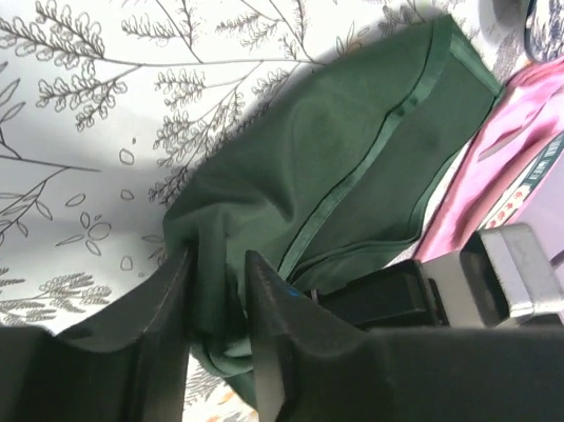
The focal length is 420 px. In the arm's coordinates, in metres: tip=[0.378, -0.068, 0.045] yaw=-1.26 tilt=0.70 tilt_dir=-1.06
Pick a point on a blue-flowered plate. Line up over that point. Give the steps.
Blue-flowered plate: pixel (543, 39)
Going straight down, the gripper lands at: (218, 256)
Offset right in the picture ≈ 0.263 m
Offset up in the picture ≈ 0.016 m
Picture right, in the arm's axes = (cos(yaw), sin(yaw)) = (cos(-1.26), sin(-1.26)) = (0.306, -0.952)
Picture up, in the arm's axes = (-sin(yaw), cos(yaw)) = (0.952, 0.306)
Move = offset right · picture right + offset up · picture up = 0.263 · (0.306, -0.952) + 0.016 · (0.952, 0.306) = (0.096, -0.245) m
New position = tip + move = (0.378, -0.068) + (0.096, -0.245) = (0.474, -0.313) m
Length of the move = √(0.096² + (-0.245)²) = 0.263 m
Lined up already (within 0.02 m)? 0.263 ≥ 0.02, so no
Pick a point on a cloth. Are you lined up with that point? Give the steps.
Cloth: pixel (529, 118)
Going straight down, the gripper lands at: (218, 256)
Offset right in the picture ≈ 0.407 m
Offset up in the picture ≈ -0.098 m (as if seen from straight overhead; perspective puts the point's pixel above the landing spot)
Picture right, in the arm's axes = (cos(yaw), sin(yaw)) = (cos(-1.26), sin(-1.26)) = (0.306, -0.952)
Picture up, in the arm's axes = (-sin(yaw), cos(yaw)) = (0.952, 0.306)
Move = offset right · picture right + offset up · picture up = 0.407 · (0.306, -0.952) + (-0.098) · (0.952, 0.306) = (0.031, -0.417) m
New position = tip + move = (0.378, -0.068) + (0.031, -0.417) = (0.409, -0.485) m
Length of the move = √(0.031² + (-0.417)²) = 0.418 m
Lined up (within 0.02 m)? 0.418 ≥ 0.02, so no
